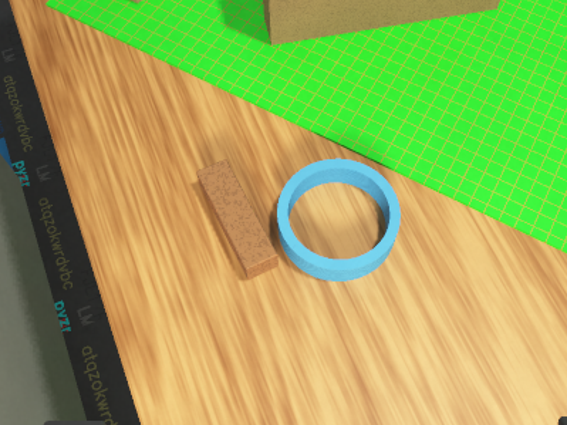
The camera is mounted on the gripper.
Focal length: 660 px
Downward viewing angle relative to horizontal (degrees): 64
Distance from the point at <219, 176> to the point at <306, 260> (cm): 9.4
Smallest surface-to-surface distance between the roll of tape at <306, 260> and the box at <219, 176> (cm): 0.9
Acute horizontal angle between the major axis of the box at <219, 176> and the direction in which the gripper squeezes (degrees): 62
